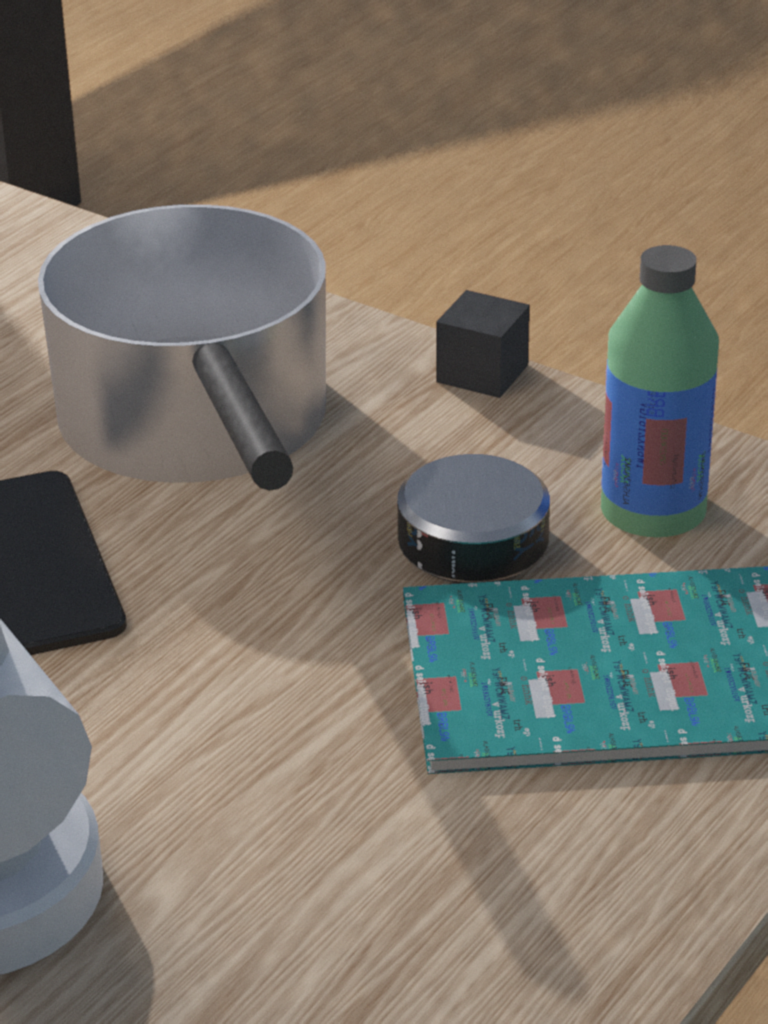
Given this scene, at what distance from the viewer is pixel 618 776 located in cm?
118.5

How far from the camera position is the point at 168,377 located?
1359 millimetres

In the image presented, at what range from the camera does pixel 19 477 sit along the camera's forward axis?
1395 mm

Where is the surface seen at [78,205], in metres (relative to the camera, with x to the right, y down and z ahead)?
(-0.439, -0.441, 3.442)

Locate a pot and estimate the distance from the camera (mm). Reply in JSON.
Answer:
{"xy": [184, 300], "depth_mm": 1518}

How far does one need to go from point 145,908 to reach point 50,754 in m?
0.115

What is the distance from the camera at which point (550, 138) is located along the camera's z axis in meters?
3.597

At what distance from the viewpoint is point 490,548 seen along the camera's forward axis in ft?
4.262

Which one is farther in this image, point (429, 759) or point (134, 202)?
point (134, 202)

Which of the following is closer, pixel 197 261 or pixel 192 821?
pixel 192 821

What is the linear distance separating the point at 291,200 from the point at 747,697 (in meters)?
2.314

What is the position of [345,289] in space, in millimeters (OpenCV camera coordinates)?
(-52, -300, 3231)

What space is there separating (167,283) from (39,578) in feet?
0.893

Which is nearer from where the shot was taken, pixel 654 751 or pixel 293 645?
pixel 654 751

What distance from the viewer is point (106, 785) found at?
1184 millimetres

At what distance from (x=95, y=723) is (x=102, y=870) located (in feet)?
0.382

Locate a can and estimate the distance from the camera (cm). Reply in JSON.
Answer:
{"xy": [473, 518], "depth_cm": 130.7}

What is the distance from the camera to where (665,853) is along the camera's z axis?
113.9 centimetres

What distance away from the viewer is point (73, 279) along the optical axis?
1463mm
